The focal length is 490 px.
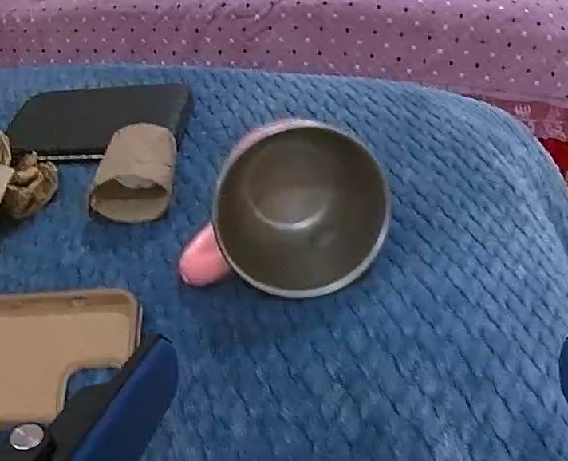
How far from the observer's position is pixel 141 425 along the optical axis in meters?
0.10

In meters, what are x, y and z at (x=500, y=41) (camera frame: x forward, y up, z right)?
(0.793, 0.347, 0.391)

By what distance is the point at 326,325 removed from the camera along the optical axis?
21.1 centimetres

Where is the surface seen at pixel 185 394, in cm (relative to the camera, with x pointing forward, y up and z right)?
(19.2, -6.7, -4.2)

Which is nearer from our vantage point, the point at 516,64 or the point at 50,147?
the point at 50,147

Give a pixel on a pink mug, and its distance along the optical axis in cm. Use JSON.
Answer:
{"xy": [297, 217], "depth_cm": 26.5}

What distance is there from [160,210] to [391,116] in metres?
0.17

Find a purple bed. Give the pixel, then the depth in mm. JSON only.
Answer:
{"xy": [237, 5], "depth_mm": 868}

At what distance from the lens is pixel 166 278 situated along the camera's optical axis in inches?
9.55

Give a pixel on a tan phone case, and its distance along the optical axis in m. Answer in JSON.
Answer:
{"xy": [5, 356], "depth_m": 0.202}

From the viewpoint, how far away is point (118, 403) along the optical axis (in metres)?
0.09

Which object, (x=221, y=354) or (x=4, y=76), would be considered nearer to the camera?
(x=221, y=354)

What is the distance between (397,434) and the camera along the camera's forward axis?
17.0cm

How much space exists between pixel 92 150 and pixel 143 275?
12.5 cm

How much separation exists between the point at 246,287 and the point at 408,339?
79 mm

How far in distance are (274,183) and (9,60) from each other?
1.08 m

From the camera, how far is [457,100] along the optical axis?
36.5 centimetres

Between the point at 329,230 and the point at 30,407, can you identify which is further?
the point at 329,230

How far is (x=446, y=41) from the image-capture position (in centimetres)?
81.9

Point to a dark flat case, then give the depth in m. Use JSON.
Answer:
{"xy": [101, 121], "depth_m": 0.339}

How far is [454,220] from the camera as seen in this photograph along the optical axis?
259 mm
